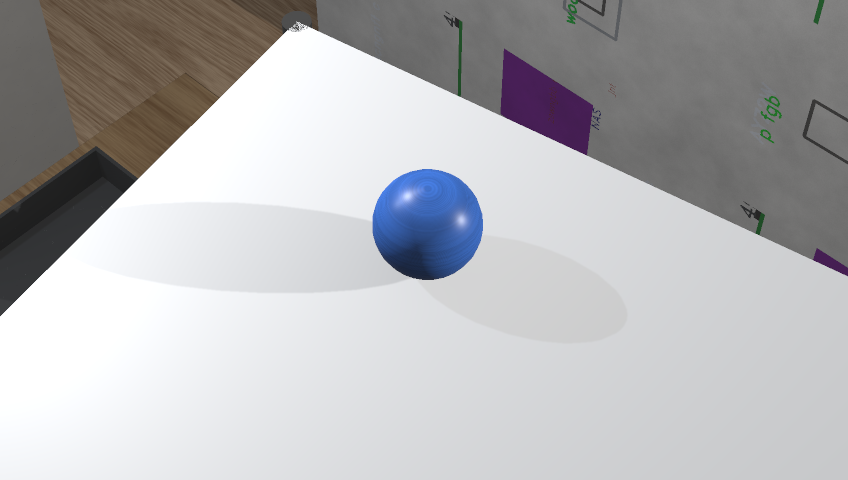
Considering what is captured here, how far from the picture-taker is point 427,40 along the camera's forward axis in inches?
54.49

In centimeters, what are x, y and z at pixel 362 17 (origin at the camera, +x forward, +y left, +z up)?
(144.1, 5.9, 21.4)

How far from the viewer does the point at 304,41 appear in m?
0.625

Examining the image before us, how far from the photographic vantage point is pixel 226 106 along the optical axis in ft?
1.974

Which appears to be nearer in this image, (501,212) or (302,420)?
(302,420)

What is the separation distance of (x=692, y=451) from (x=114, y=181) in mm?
858

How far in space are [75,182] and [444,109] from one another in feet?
2.395

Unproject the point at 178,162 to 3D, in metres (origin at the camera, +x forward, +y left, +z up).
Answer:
(0.583, 0.095, 0.030)

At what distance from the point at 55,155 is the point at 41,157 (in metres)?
0.020

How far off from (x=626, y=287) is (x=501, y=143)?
83mm

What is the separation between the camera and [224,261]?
553 mm

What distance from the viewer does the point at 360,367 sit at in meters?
0.524

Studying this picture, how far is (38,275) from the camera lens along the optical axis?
1.223 m

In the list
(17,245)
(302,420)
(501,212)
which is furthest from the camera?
(17,245)

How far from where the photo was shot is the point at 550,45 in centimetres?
125.6

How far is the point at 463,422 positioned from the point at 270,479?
6.8 centimetres

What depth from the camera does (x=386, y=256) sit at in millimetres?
531

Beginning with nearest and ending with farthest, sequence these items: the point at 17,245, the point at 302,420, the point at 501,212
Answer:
the point at 302,420 < the point at 501,212 < the point at 17,245

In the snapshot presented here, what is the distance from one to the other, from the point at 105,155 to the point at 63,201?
0.054 meters

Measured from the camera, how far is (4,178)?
165.6 centimetres

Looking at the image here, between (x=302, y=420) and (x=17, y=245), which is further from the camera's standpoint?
(x=17, y=245)

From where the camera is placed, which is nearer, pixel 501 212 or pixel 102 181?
pixel 501 212

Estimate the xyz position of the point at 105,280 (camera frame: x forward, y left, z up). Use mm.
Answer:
(548, 116, -15)
